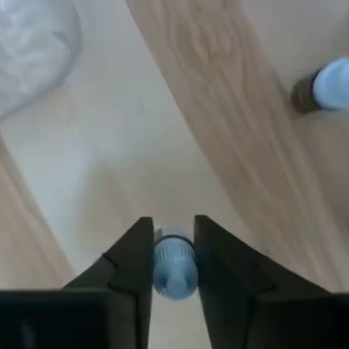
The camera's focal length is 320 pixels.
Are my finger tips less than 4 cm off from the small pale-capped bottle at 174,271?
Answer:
yes
